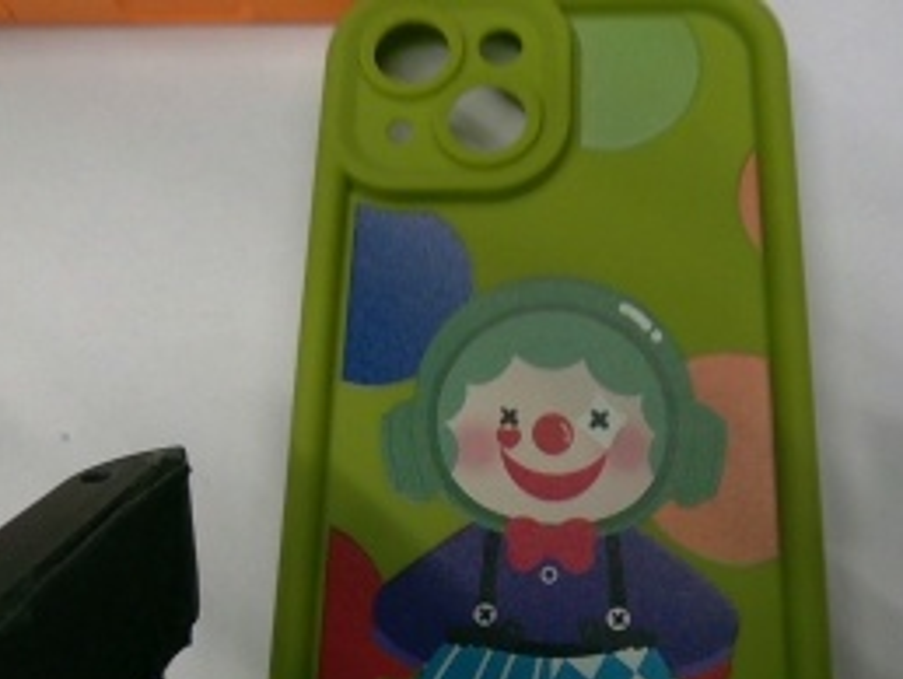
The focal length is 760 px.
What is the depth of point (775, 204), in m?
0.11
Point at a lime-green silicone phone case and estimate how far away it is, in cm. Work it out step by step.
Position in the image: (554, 628)
Edges: (295, 420), (810, 420)
Span in pixels = 810 - 295 = 515 px
True span ≈ 7.2 cm
Depth = focal length × true span / span in pixels = 760 × 7.2 / 515 = 10.6 cm
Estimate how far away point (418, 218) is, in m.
0.12
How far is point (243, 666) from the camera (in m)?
0.12
